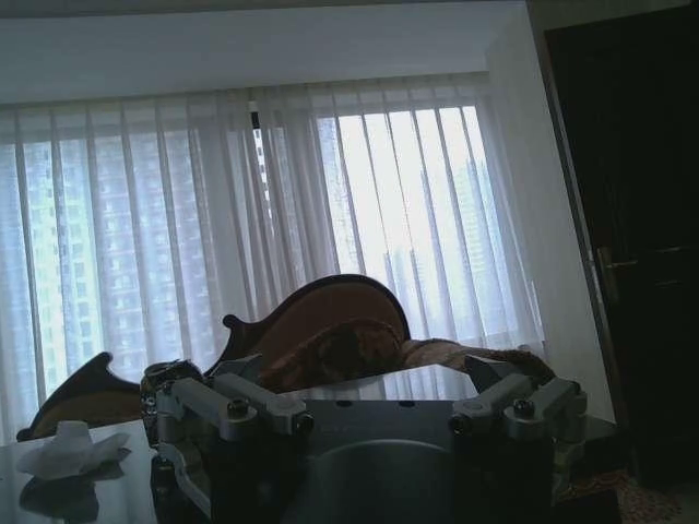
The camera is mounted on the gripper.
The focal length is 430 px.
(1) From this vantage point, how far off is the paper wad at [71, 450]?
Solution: 44 centimetres.
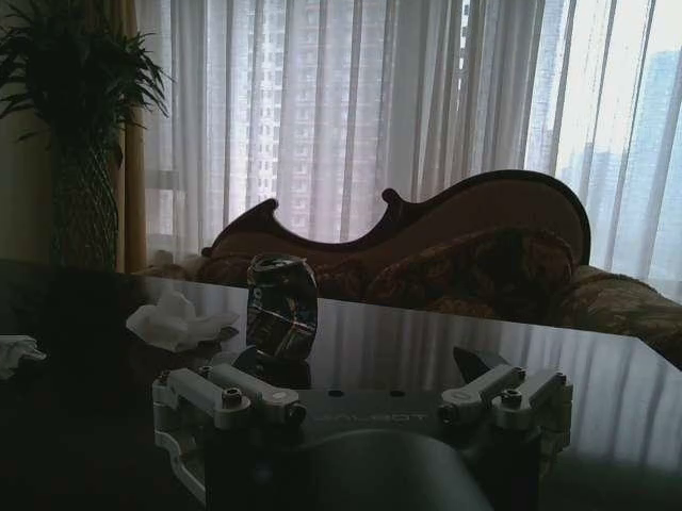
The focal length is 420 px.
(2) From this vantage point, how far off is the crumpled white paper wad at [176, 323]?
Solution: 40 centimetres.
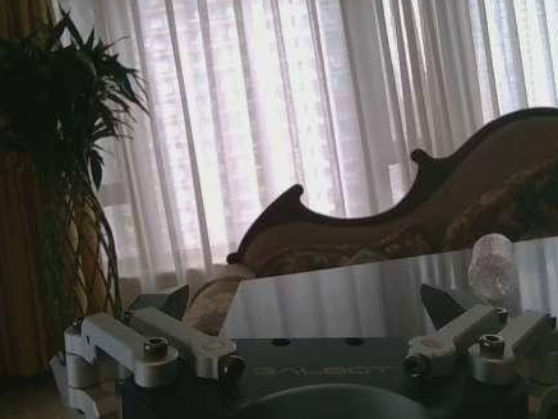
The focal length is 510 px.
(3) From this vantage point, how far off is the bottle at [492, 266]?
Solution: 70 centimetres.
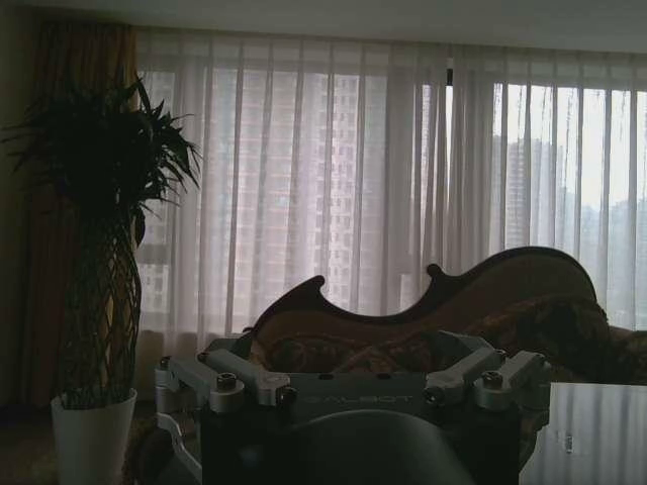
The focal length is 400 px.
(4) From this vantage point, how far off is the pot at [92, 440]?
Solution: 156 centimetres.
